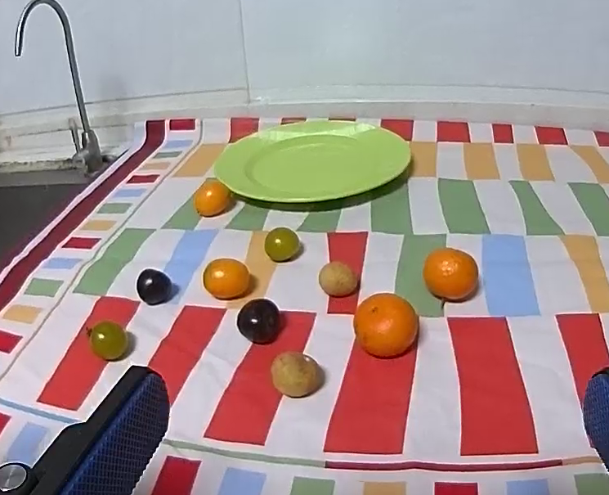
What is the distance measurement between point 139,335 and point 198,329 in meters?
0.05

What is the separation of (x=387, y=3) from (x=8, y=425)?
0.60 metres

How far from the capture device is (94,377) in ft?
1.06

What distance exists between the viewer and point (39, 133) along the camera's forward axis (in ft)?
2.48

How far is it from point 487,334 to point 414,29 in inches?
17.06

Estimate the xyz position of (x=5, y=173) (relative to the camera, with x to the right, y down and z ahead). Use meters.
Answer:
(-0.506, -0.114, 0.731)

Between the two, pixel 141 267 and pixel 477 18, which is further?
pixel 477 18

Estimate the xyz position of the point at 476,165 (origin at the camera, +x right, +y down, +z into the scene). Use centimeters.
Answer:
(19.5, -9.3, 54.5)

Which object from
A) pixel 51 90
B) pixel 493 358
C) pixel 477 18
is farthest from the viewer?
pixel 51 90

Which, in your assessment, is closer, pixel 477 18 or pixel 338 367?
pixel 338 367

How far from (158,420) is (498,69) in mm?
632

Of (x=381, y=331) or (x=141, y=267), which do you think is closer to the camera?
(x=381, y=331)

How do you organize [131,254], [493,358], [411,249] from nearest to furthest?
[493,358], [411,249], [131,254]

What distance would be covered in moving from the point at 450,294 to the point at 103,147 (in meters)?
0.59

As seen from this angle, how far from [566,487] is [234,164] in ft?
1.53

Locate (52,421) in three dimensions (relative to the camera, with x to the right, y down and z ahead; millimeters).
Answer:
(-170, 115, 291)

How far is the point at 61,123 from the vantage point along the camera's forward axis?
0.74 metres

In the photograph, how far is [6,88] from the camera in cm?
73.9

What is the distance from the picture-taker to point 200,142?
68.2cm

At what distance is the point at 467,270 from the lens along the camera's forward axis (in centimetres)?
33.9

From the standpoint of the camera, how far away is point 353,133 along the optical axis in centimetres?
61.4

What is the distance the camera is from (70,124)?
737 millimetres

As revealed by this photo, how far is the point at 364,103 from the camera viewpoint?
65.1 centimetres
